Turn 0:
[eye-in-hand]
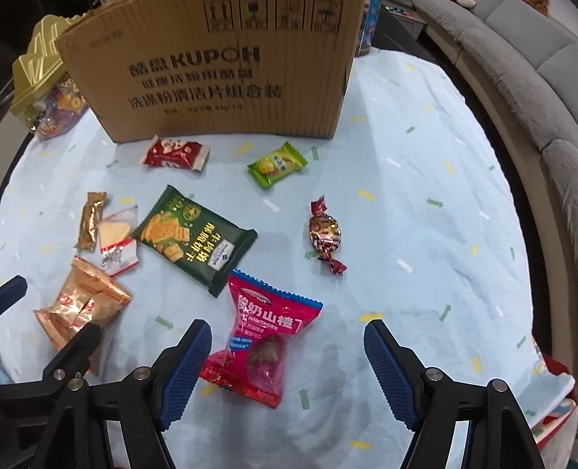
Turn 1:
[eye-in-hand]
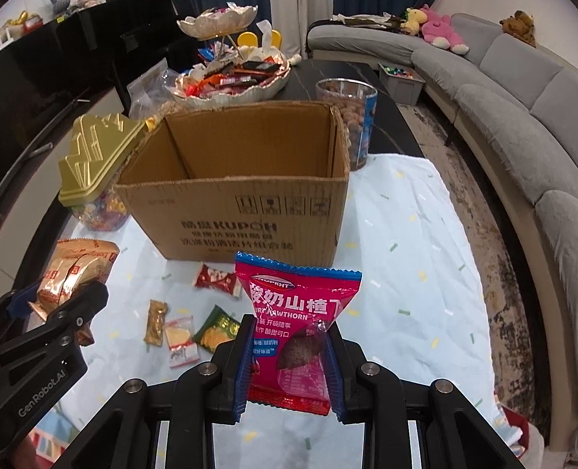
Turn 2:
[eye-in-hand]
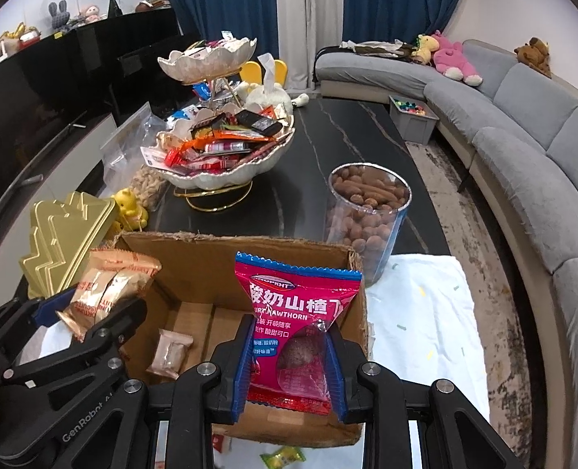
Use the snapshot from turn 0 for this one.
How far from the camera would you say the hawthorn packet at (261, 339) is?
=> 5.1 inches
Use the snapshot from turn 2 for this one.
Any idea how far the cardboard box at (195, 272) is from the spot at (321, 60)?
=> 70.3 inches
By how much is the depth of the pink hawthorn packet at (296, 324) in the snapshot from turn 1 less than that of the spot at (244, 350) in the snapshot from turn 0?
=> 0.8 inches
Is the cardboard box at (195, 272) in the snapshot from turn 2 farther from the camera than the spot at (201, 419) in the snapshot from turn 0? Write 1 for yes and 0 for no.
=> 1
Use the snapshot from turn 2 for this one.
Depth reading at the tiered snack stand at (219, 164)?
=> 15.5 inches
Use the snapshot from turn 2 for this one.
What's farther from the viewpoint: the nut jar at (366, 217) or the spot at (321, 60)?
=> the spot at (321, 60)
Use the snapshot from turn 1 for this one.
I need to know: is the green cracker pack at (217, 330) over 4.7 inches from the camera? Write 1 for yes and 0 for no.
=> 1
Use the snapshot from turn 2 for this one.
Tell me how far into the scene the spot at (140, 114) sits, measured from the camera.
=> 17.6 inches
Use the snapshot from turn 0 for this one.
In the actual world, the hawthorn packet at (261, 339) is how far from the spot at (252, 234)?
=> 2.9 inches
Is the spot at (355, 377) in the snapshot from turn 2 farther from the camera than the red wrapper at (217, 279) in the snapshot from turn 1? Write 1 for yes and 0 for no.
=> 0
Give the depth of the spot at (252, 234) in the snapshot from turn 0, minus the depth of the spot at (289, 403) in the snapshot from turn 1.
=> 3.0 inches
